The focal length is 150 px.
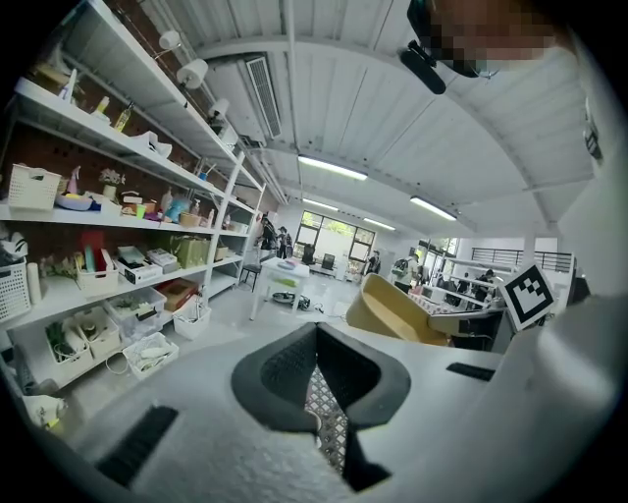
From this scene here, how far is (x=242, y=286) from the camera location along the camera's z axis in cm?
271.6

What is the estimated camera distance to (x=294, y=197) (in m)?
4.889

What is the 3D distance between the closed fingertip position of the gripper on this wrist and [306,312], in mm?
2597

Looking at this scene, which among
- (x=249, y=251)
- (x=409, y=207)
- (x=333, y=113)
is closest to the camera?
(x=333, y=113)

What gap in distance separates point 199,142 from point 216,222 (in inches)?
34.44

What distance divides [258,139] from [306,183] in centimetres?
245.1

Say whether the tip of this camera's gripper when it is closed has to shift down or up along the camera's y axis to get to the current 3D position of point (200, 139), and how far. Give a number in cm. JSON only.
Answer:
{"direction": "up", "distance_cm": 111.0}

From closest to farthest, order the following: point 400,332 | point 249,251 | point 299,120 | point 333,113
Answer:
point 400,332, point 333,113, point 299,120, point 249,251

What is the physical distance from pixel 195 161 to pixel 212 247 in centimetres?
115.5

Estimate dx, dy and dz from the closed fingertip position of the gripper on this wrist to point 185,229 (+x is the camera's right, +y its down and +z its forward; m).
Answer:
(-1.103, -0.234, 0.917)

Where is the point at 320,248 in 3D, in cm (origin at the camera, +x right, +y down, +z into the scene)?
(18.9, -8.4, 492.6)

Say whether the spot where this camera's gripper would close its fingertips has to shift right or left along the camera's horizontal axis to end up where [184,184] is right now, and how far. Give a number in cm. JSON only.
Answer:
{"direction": "left", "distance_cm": 142.1}

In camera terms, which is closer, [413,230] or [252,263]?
[252,263]

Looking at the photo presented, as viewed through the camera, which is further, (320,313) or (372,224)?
(372,224)

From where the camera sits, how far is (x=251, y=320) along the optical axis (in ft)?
5.760

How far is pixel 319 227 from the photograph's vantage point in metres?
4.896

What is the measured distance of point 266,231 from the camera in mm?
3316

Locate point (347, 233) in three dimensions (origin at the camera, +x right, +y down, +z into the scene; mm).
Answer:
(1100, -574, 4841)

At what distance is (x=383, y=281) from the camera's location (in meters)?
0.240

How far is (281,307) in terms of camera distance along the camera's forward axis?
242.9 cm

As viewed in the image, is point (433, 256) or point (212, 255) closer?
point (212, 255)

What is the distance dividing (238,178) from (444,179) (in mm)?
3486

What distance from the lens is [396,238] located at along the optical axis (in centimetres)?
471.7

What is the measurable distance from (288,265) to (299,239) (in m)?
3.087

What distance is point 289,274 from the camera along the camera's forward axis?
5.718ft

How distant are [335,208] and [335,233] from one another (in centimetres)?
81.0

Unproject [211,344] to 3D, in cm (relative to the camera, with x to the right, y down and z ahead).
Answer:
(-98.9, 90.0, 111.6)
